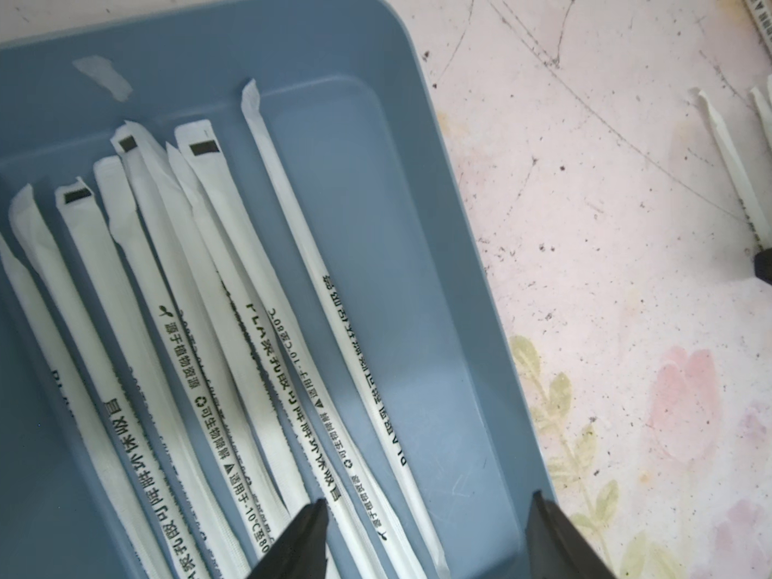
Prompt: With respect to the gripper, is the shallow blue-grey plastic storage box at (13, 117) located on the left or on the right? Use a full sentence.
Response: To center on the shallow blue-grey plastic storage box at (13, 117), the arm must translate left.

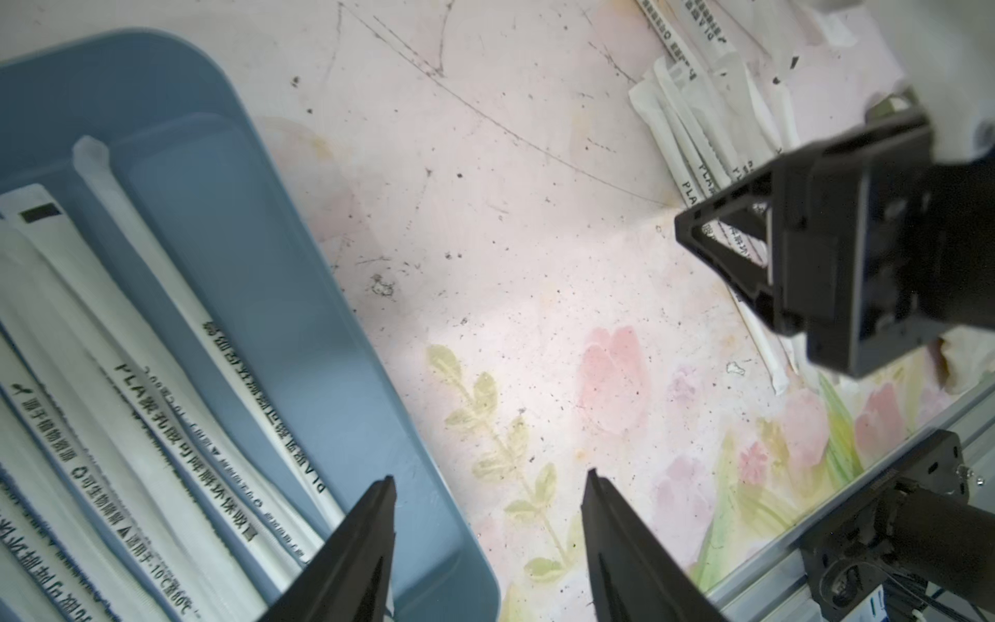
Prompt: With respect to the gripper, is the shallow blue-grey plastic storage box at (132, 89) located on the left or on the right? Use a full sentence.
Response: To center on the shallow blue-grey plastic storage box at (132, 89), the arm must translate left.

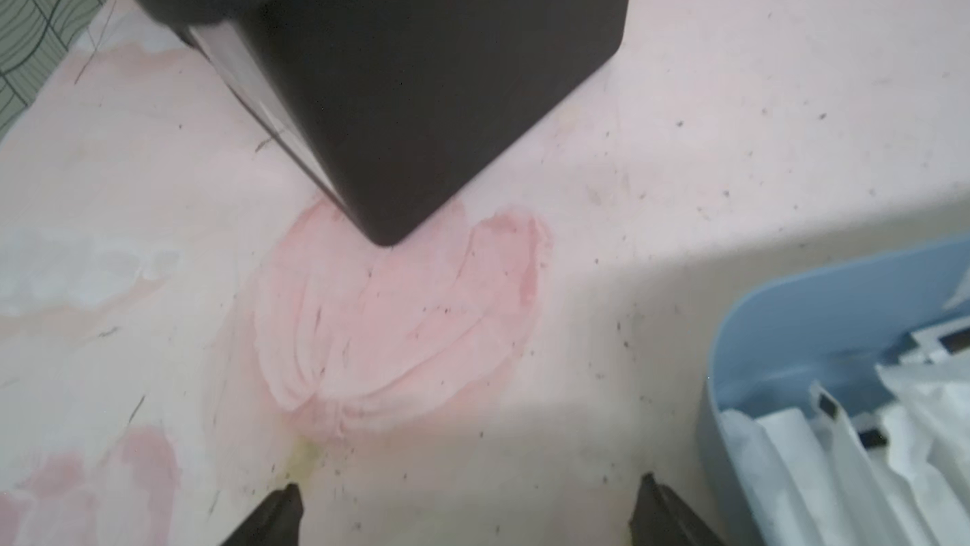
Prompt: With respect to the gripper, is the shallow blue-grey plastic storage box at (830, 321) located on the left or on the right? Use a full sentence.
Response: To center on the shallow blue-grey plastic storage box at (830, 321), the arm must translate right.

